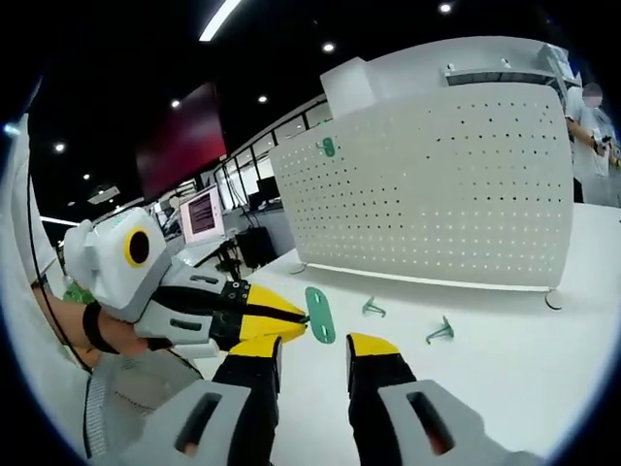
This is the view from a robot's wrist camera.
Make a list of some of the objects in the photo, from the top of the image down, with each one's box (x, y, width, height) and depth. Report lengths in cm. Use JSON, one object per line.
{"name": "large red screen", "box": [137, 83, 89, 118], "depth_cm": 61.3}
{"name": "green plastic hook", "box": [316, 137, 20, 20], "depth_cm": 41.5}
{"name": "computer monitor", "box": [257, 177, 23, 24], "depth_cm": 292.8}
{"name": "computer monitor", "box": [180, 185, 45, 59], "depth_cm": 83.7}
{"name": "computer monitor", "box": [248, 191, 16, 21], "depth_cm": 291.4}
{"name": "green plastic hook", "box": [306, 287, 30, 57], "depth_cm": 13.4}
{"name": "green plastic hook", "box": [362, 296, 24, 22], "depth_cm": 37.0}
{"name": "green plastic hook", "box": [426, 316, 28, 29], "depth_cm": 25.1}

